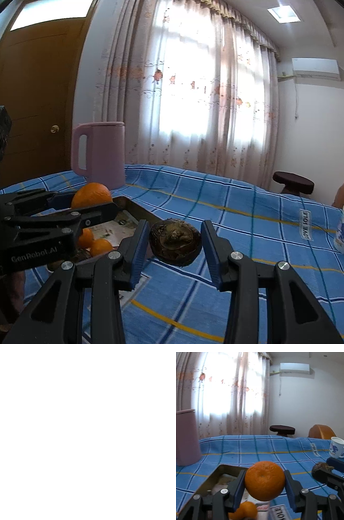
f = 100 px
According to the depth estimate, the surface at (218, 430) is one hundred twenty-one centimetres from the camera.
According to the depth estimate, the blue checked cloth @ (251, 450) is forty-three centimetres from the camera.
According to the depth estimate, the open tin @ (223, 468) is twenty-five centimetres from the camera.
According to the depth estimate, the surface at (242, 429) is one hundred sixty-nine centimetres from the camera.
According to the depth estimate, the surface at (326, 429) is one hundred thirty centimetres from the camera.
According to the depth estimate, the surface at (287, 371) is two hundred thirteen centimetres from the camera.
